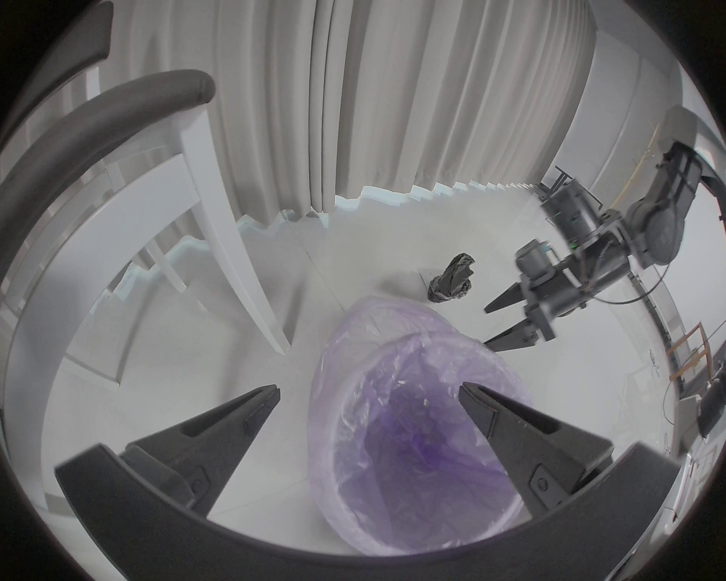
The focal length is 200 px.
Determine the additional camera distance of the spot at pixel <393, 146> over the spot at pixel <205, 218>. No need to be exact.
56 cm.
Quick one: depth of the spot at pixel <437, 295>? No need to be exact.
50 cm.
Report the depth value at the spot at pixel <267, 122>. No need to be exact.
41 cm.
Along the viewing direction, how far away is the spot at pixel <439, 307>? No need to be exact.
53 cm.
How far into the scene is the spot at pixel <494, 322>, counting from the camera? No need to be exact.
52 cm.
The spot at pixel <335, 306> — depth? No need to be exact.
49 cm.
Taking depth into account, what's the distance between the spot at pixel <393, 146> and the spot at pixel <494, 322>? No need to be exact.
75 cm.
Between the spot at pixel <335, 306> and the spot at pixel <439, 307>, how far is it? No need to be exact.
29 cm.
